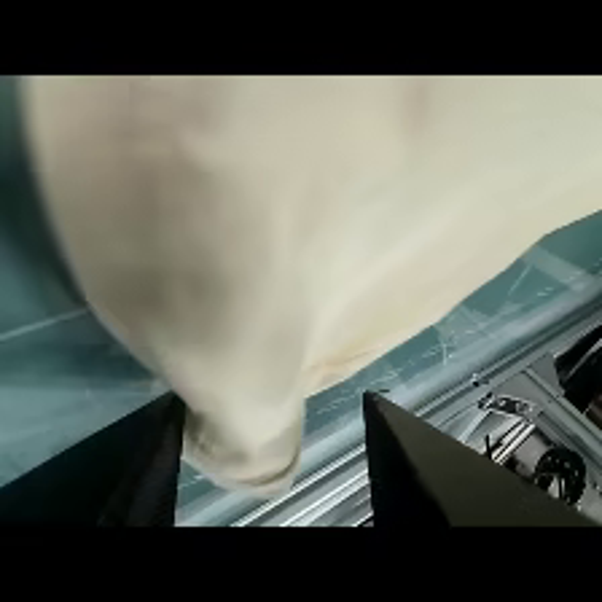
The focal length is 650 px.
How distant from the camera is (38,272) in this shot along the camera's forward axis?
0.377ft

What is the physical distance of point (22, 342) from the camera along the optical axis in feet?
0.413

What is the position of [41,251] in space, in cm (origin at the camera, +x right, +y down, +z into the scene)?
(-4.1, -1.0, 11.1)

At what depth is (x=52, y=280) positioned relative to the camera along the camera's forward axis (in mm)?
118

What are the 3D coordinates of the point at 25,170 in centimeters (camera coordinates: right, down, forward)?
(-3.9, -2.1, 9.8)

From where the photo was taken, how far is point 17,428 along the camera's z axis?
145mm

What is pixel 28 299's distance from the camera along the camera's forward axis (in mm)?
118

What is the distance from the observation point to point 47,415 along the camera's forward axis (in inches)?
5.84

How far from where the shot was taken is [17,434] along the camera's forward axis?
0.147 meters

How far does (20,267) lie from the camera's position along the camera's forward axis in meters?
0.112

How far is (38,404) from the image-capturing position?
14.4 centimetres

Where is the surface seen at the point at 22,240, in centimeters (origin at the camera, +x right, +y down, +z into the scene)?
(-4.3, -1.2, 10.7)
